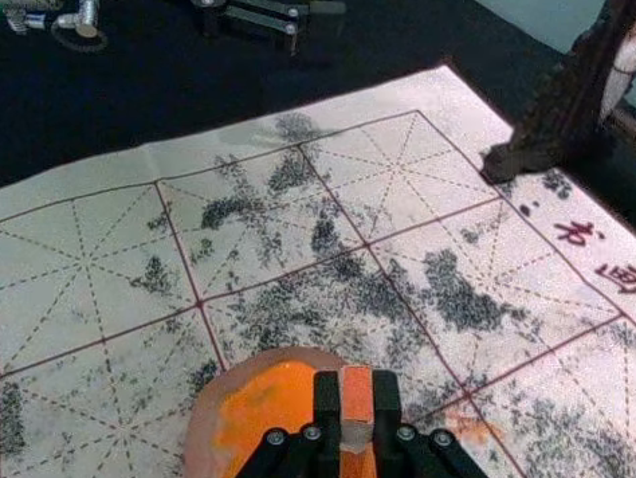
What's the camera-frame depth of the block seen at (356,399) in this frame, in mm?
148 mm

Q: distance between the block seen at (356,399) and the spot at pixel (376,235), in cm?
16.8 cm

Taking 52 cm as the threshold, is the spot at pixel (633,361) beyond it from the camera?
nope

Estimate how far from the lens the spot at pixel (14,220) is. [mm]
311 mm

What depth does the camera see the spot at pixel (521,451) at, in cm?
22.9 cm

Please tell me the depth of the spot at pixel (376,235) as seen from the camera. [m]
0.308 m

